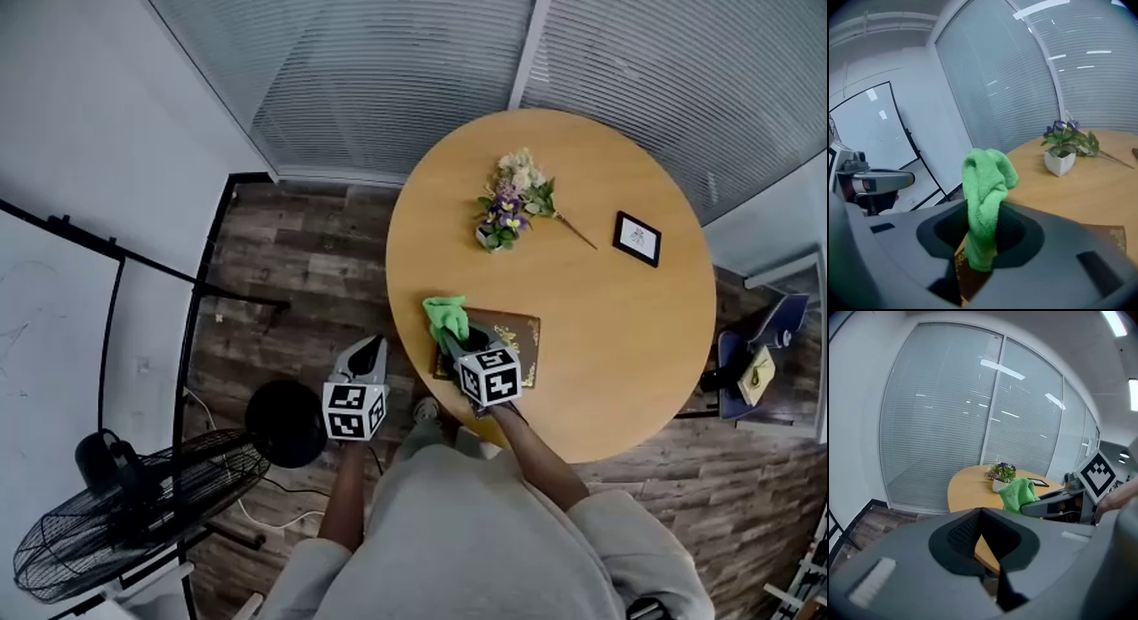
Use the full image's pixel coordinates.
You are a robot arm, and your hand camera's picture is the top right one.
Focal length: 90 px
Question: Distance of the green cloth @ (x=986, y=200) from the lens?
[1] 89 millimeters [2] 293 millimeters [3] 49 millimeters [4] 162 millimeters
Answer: 1

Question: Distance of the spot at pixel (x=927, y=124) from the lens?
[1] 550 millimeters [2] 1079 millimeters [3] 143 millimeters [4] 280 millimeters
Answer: 2

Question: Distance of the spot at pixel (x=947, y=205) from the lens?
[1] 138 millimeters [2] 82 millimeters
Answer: 2

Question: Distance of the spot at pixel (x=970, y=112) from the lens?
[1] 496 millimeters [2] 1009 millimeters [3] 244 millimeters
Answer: 2

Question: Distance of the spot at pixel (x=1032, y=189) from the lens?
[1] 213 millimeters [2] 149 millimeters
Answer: 1

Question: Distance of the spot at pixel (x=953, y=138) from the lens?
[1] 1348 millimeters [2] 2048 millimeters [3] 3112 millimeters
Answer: 1

